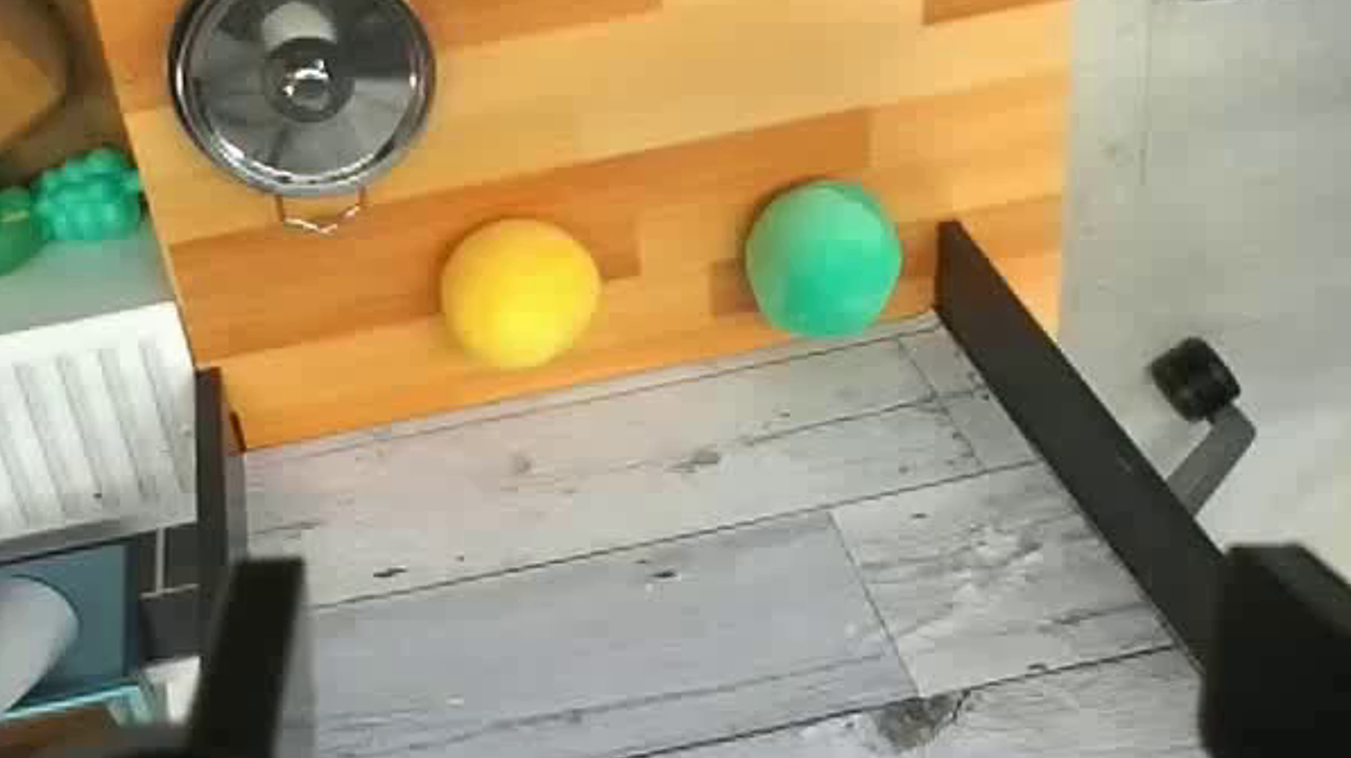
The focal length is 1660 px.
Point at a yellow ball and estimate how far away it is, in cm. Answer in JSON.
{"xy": [514, 277], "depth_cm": 69.9}
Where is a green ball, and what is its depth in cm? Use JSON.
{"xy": [827, 243], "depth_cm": 68.6}
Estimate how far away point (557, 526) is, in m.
0.670
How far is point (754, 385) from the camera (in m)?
0.727
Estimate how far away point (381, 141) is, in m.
0.656
